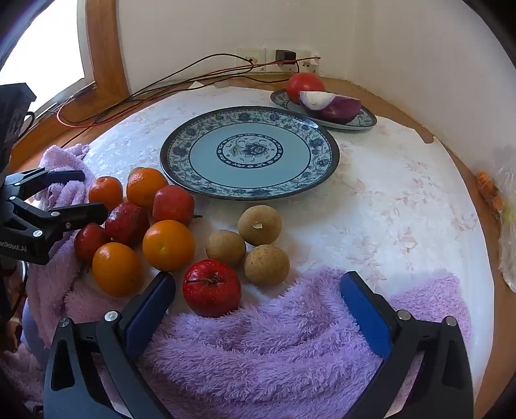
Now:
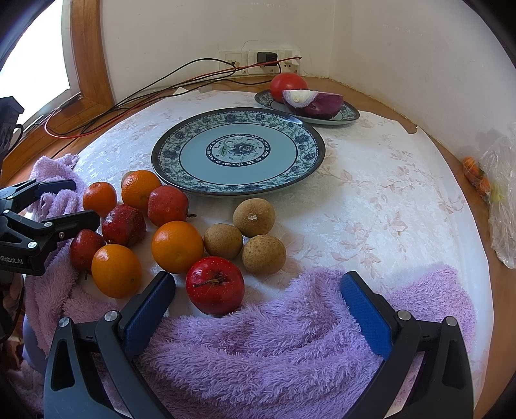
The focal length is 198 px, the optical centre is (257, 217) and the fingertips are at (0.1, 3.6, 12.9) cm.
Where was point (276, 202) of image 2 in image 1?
[284, 210]
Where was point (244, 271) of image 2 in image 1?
[245, 280]
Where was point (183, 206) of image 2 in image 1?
[189, 207]
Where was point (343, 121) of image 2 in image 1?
[360, 127]
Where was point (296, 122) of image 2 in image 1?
[312, 125]
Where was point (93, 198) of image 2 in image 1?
[98, 193]
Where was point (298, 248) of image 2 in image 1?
[302, 260]
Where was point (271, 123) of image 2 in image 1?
[285, 125]
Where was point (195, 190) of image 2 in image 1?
[202, 191]
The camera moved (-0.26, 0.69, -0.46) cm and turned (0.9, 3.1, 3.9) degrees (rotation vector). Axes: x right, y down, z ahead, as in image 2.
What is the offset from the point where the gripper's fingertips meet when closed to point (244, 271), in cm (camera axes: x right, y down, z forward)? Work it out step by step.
Same point in image 1: (245, 280)
Lens distortion: small
Without the rotation = (245, 280) rotated by (-0.9, -3.1, -3.9) degrees = (239, 285)
Disparity in y = 285 - 271 = 14 px
Pixels from centre = 285 - 217 = 68 px
Depth = (focal length · move down - pixels from centre · move ahead) / disparity = (198 · 0.69 - 68 · (-0.46)) / 14 = (136.62 - (-31.28)) / 14 = 167.9 / 14 = 12.0 cm
Right of the camera = (x - centre x) · depth / focal length = (244 - 257) · 12.0 / 198 = -0.8 cm
Down from the camera = (y - centre y) · depth / focal length = (271 - 217) · 12.0 / 198 = 3.3 cm
From the fingertips = (right, down, depth) - fingertips = (-0.8, 3.3, 12.0) - (0.1, 3.6, 12.9) = (-0.9, -0.3, -0.9) cm
Is that point where the fingertips would close? yes
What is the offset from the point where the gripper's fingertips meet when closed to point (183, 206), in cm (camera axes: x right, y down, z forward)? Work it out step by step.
Same point in image 1: (189, 207)
Lens distortion: too large to triangulate
Depth ≈ 12.4 cm
Right of the camera ≈ -4.9 cm
Down from the camera ≈ -0.7 cm
From the fingertips = (right, down, depth) - fingertips = (-4.9, -0.7, 12.4) - (0.1, 3.6, 12.9) = (-5.0, -4.3, -0.5) cm
Is that point where the fingertips would close? no
